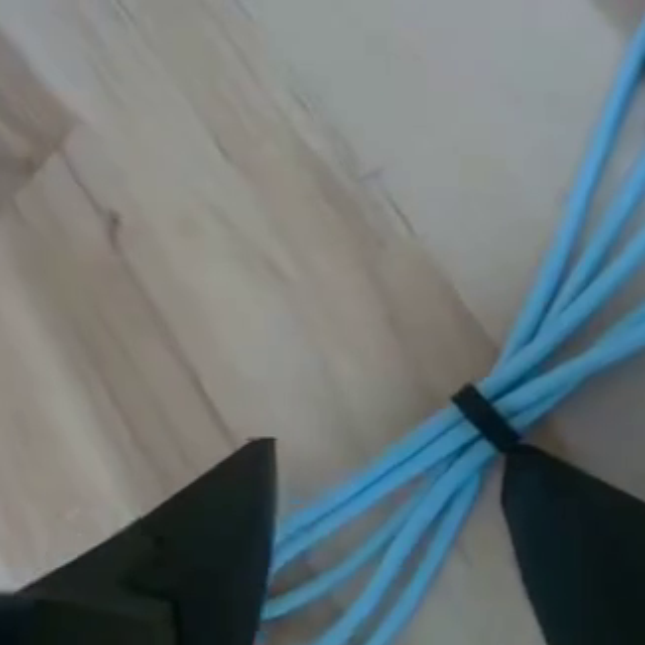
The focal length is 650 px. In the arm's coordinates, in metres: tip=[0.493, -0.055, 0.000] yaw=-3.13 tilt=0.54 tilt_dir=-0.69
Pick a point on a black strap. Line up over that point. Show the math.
Black strap: pixel (471, 401)
Spot straight below the gripper: (395, 467)
Error right in the picture ≈ 0.014 m
Error up in the picture ≈ 0.012 m
Picture right, in the arm's axes = (cos(yaw), sin(yaw)) = (cos(-3.13), sin(-3.13)) = (-1.000, -0.012)
Picture up, in the arm's axes = (-sin(yaw), cos(yaw)) = (0.012, -1.000)
Move = error right × picture right + error up × picture up = 0.014 × (-1.000, -0.012) + 0.012 × (0.012, -1.000) = (-0.014, -0.012) m
Target = tip + move = (0.493, -0.055) + (-0.014, -0.012) = (0.479, -0.067) m
Length of the move = √((-0.014)² + (-0.012)²) = 0.018 m
Lined up before the move (within 0.02 m)? 0.018 < 0.02, so yes
